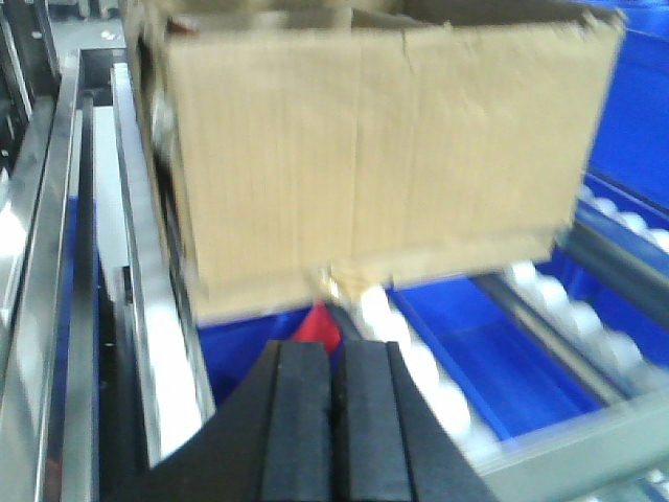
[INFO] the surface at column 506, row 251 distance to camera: 41.6 cm
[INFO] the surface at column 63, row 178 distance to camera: 55.8 cm
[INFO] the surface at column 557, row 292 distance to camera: 40.8 cm
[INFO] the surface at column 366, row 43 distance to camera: 29.0 cm
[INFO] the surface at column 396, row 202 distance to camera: 35.2 cm
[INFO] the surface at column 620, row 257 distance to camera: 42.1 cm
